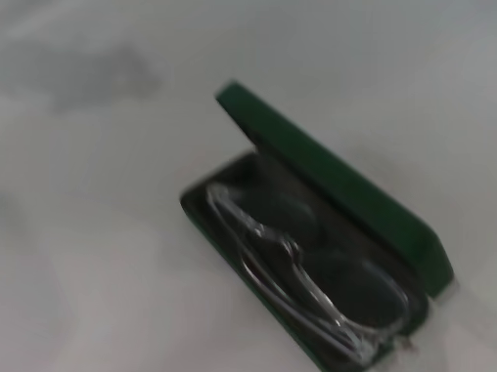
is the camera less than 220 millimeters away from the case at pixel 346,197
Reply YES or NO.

NO

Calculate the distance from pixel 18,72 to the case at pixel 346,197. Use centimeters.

Somewhere around 39.0 centimeters.

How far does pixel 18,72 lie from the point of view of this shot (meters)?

Maybe 0.551 meters.

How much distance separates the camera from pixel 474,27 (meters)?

Around 0.452 meters.

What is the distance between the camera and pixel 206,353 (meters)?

Estimated at 0.333 meters.

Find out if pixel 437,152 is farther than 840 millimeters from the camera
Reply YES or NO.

NO

